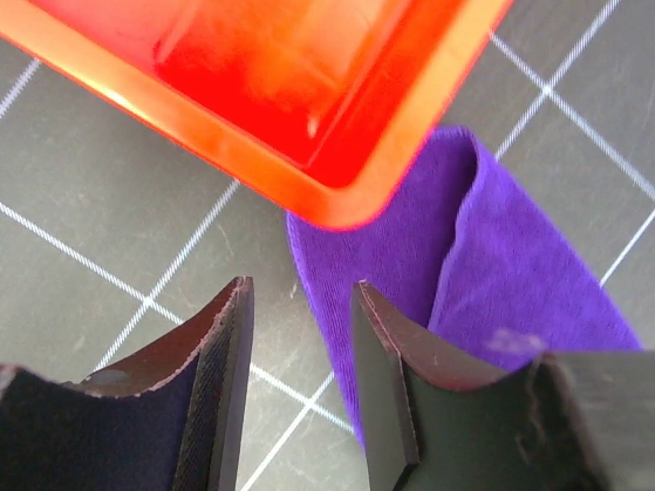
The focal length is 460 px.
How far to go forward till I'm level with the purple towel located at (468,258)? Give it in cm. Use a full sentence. The gripper's remaining advance to be level with the purple towel located at (468,258) is 7.2cm.
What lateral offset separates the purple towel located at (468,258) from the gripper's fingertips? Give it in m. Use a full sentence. The lateral shift required before the jaws line up with the purple towel located at (468,258) is 0.091m right.
